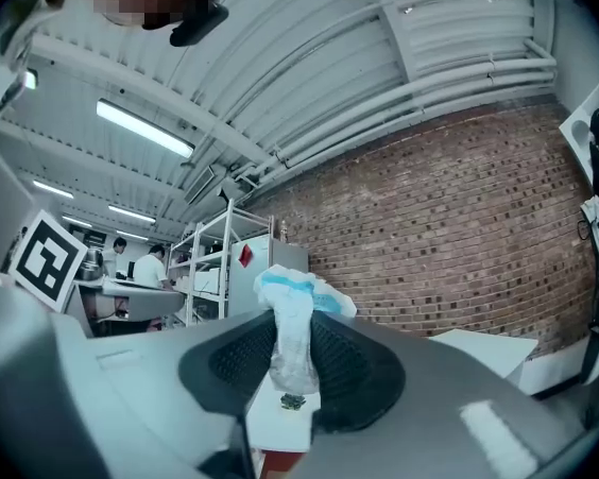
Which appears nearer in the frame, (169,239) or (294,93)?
(294,93)

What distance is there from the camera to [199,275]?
5.916 feet

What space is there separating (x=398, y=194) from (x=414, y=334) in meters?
1.073

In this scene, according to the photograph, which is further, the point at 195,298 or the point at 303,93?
the point at 195,298

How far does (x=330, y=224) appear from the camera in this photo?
5.037 ft

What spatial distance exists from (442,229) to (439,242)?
9.7cm

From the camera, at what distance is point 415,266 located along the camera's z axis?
1020 millimetres

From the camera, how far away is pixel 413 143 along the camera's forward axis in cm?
114.6

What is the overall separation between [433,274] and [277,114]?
2079 millimetres

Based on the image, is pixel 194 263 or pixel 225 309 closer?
pixel 225 309

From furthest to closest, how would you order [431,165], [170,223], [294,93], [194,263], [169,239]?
[169,239] > [170,223] > [194,263] > [294,93] > [431,165]

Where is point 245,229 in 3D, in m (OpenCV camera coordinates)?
(-0.694, -0.121, 2.007)

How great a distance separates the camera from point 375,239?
4.090 feet

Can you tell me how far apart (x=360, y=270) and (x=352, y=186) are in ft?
2.602

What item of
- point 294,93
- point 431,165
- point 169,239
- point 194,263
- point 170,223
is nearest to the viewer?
point 431,165

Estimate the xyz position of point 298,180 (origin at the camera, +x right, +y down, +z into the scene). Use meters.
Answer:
(-0.005, -0.754, 1.950)

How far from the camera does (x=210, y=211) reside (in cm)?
339.1

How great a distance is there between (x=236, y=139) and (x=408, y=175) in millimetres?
1836

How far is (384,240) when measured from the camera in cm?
119.7

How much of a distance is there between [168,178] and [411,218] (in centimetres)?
364.5

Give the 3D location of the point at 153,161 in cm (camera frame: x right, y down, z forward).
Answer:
(-237.0, -123.9, 187.3)

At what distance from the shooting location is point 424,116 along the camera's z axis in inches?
40.98

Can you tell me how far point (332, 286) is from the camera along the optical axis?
1.387 meters
